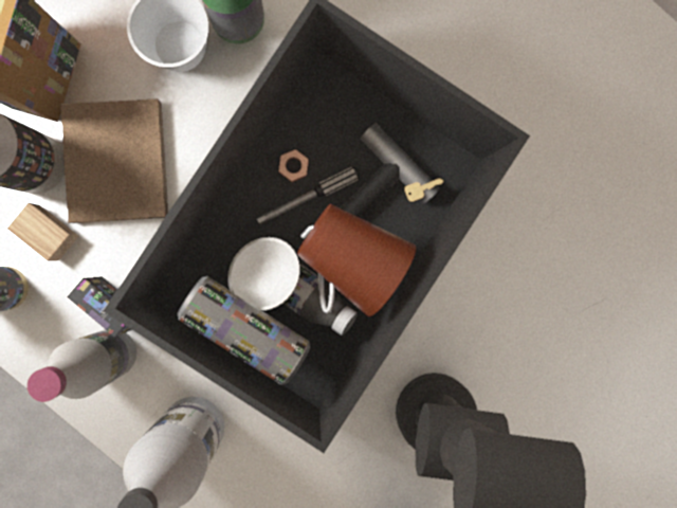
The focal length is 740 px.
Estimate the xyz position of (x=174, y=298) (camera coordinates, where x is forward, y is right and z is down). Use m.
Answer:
(0.902, -0.199, 0.054)

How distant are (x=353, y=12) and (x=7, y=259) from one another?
1.694 ft

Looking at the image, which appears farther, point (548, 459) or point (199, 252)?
point (199, 252)

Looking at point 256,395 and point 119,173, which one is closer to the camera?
point 256,395

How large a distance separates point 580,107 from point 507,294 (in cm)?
25.0

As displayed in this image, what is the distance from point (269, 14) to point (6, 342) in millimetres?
509

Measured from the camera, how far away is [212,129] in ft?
2.978

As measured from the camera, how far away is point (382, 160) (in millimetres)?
897

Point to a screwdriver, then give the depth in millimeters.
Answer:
(317, 192), 893 millimeters

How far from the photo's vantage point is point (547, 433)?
92.1cm

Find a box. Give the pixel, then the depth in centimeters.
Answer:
(95,301), 82.3 centimeters

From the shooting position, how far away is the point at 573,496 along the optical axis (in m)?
0.526

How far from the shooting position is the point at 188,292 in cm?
90.3

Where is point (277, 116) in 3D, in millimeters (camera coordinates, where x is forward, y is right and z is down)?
(908, -74, -167)

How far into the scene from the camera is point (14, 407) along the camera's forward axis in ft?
5.450

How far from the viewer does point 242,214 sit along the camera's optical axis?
90.6 cm

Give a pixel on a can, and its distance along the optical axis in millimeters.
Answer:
(243, 330), 754 millimeters

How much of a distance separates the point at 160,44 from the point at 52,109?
149mm

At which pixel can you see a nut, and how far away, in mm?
(287, 159), 891 mm

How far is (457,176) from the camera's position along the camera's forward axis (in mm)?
916

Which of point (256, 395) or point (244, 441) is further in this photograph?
point (244, 441)
